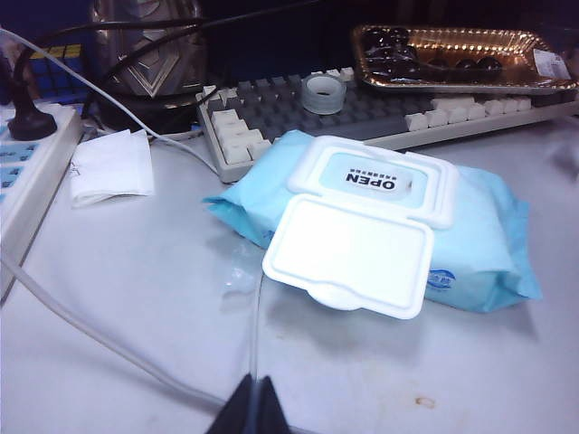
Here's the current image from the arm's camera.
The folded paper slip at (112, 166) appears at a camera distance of thirty-five centimetres.
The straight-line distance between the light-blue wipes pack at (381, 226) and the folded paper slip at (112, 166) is twenty-four centimetres.
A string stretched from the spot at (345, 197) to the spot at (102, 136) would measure twenty-six centimetres.
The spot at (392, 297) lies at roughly twenty-one centimetres from the camera.
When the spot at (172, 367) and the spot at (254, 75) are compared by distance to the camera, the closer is the spot at (172, 367).
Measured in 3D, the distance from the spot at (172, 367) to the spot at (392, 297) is thirteen centimetres.
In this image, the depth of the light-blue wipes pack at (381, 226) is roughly twenty-four centimetres.
